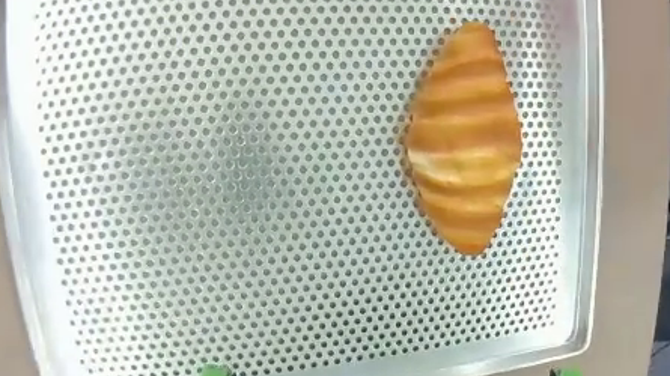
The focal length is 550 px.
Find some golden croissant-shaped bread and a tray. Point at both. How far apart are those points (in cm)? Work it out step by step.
Golden croissant-shaped bread: pixel (461, 139), depth ≈ 30.9 cm
Tray: pixel (201, 94), depth ≈ 30.4 cm
Difference across the image ≈ 15.6 cm
Depth difference = 30.9 - 30.4 = 0.5 cm
Total distance = √(difference across the image² + depth difference²) = √(15.6² + 0.5²) = 15.6 cm
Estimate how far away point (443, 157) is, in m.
0.314
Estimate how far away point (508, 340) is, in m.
0.401
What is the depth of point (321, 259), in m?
0.347
